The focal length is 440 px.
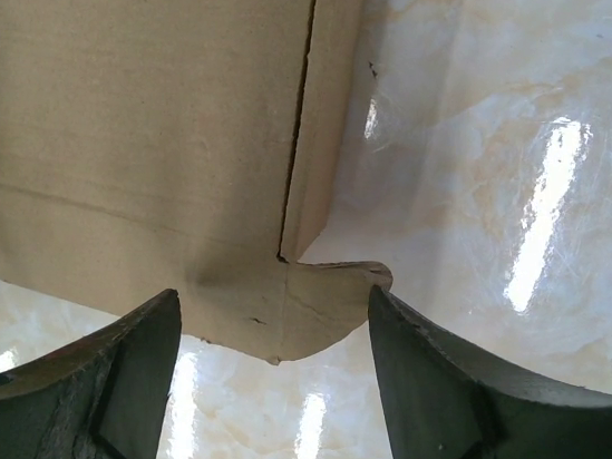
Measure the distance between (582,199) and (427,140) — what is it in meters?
0.058

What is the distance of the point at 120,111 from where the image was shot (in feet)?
0.452

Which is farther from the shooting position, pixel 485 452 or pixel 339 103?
pixel 339 103

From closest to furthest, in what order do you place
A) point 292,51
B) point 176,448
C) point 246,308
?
point 292,51 → point 246,308 → point 176,448

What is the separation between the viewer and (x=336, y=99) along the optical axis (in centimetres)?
14.4

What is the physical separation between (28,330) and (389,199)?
0.738 ft

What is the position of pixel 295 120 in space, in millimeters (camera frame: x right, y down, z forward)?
(-3, -31, 124)

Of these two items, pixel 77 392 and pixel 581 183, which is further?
pixel 581 183

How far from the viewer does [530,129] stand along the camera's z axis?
156 millimetres

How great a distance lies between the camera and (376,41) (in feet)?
0.531

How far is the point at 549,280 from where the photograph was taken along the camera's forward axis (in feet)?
0.550

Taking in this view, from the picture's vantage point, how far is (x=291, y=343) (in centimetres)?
15.2

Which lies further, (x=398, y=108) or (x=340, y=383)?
(x=340, y=383)

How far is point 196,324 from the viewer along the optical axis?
0.517ft

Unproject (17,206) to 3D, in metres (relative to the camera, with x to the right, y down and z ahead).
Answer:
(-0.110, -0.009, 0.161)

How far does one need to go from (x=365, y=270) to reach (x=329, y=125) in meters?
0.048

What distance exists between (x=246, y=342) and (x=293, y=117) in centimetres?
8.1

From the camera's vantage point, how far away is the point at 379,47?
0.162 meters

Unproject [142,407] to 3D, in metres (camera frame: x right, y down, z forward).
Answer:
(-0.040, 0.043, 0.103)

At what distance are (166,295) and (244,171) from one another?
4.5 cm

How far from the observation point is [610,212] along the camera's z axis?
0.514 ft

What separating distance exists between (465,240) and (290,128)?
8.8cm

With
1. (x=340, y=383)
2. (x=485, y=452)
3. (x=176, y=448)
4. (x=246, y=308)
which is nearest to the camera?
(x=485, y=452)
